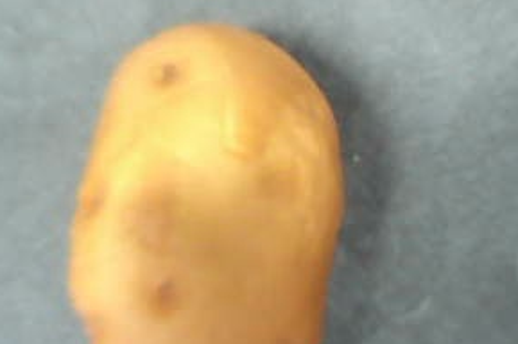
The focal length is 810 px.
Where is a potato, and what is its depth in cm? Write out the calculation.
Position in the image: (208, 224)
Edge pixels: (78, 206), (334, 250)
Apparent size = √((334 − 78)² + (250 − 206)²) = 260 px
True size ≈ 6.1 cm
Depth = focal length × true size ÷ apparent size = 810 × 6.1 ÷ 260 = 19.0 cm
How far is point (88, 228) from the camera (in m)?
0.184
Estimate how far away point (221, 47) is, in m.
0.193
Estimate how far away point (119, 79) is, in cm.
20.7
